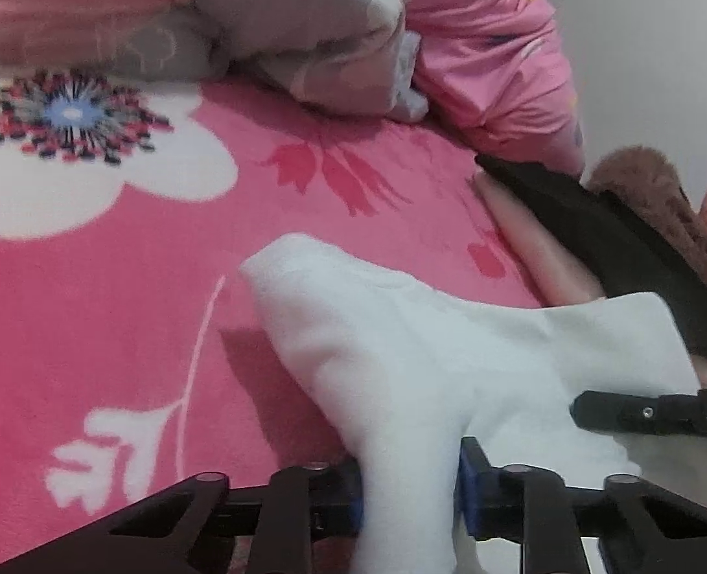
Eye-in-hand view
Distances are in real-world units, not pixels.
Question: how far apart the point at <524, 214> and the point at <637, 31>
Roughly is fine. Say it as you would aloud.
Answer: one thousand three hundred sixty-one millimetres

Question: If I'm looking through this camera, how far away is the point at <41, 405>? Roughly is fine. Say it as you would aloud.
Answer: one hundred twenty-nine millimetres

Question: Which one is closer up, the point at <524, 214> or the point at <302, 508>?
Answer: the point at <302, 508>

Question: between the point at <63, 285> and the point at <91, 427> which is further from camera
Answer: the point at <63, 285>

Question: Let me know the depth of the point at <186, 326>. Roughly is fine. Say it as you would aloud.
Answer: one hundred eighty-six millimetres

Question: distance the point at <302, 508> and the point at <186, 326>
Roughly is fine. Say it as you would aloud.
Answer: one hundred twenty-one millimetres

